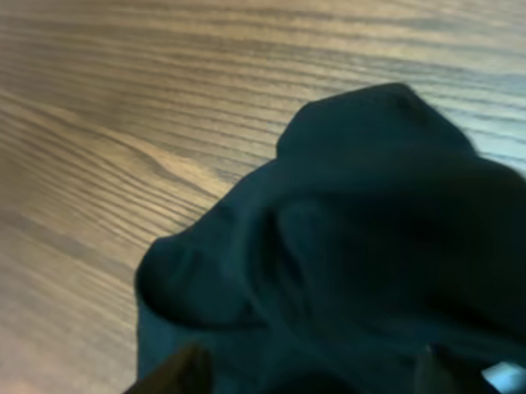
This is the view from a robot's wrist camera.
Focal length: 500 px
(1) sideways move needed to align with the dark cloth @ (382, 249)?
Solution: 3.5 cm to the right
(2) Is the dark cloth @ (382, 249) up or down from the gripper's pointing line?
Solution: down
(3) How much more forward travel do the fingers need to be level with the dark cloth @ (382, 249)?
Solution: ~14.2 cm
